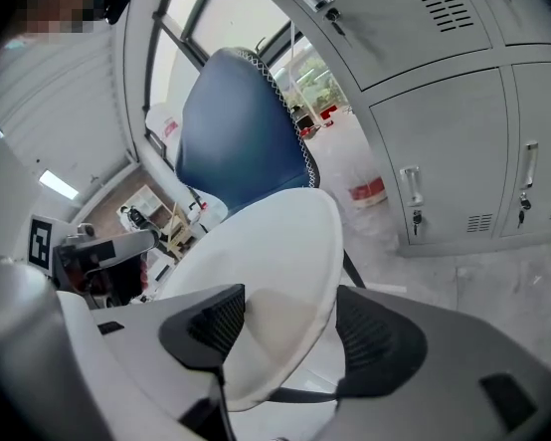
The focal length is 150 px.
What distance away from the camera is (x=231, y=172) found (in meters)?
0.401

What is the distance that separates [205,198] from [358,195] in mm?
1202

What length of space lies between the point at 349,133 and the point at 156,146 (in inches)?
157.55

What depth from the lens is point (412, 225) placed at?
32.4 cm

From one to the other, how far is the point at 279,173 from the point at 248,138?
0.104 metres

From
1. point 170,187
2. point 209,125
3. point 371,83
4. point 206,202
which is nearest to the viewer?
point 371,83

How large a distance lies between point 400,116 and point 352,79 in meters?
0.111

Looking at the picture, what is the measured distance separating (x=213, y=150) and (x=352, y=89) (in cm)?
36.6

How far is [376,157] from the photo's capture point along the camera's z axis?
0.877 feet

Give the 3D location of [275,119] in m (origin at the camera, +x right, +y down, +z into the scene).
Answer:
(-0.001, -0.180, 0.237)

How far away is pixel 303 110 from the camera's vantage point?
747mm

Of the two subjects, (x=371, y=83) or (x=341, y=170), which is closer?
(x=371, y=83)

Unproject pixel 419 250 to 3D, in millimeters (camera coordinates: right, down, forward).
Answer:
(457, 105, 362)

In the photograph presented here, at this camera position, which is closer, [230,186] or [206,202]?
[230,186]

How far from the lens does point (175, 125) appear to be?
0.908 metres

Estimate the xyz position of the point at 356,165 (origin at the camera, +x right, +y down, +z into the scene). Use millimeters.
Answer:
(267, -179, 436)

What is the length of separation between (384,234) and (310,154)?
468 mm

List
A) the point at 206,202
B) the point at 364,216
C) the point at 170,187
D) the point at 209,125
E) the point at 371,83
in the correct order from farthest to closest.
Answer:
1. the point at 170,187
2. the point at 206,202
3. the point at 364,216
4. the point at 209,125
5. the point at 371,83

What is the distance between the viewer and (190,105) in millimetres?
355

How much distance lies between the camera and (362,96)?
196mm

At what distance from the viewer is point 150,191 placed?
333.5cm

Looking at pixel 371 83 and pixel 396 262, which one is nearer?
pixel 371 83

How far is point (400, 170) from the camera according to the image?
0.254 meters
